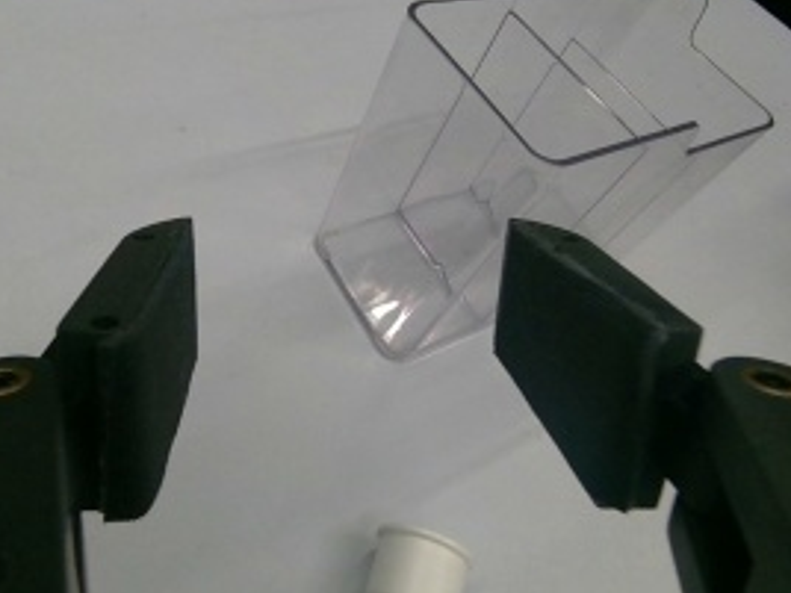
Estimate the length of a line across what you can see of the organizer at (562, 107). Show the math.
Real size: about 15.0 cm
Opposite edges: (317, 238), (692, 32)
Size in pixels = sqrt((692 - 317)^2 + (238 - 32)^2) = 428 px
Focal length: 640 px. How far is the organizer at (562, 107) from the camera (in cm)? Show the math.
Depth = focal length * real size / size in pixels = 640 * 15.0 / 428 = 22.4 cm
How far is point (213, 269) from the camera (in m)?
0.227
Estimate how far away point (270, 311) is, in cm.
22.3
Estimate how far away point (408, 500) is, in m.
0.197
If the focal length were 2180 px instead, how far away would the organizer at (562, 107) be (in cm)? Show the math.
Depth = focal length * real size / size in pixels = 2180 * 15.0 / 428 = 76.4 cm
